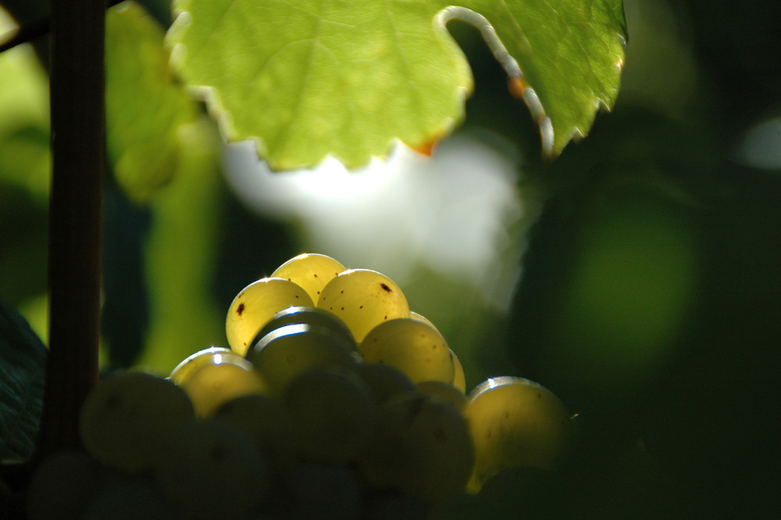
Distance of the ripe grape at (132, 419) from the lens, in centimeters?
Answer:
12.5
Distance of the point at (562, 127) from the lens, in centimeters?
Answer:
16.5
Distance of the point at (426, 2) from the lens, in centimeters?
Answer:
18.0
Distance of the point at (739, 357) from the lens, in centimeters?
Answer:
8.3
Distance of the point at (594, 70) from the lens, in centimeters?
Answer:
17.1
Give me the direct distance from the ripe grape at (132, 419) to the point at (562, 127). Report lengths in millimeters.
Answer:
83
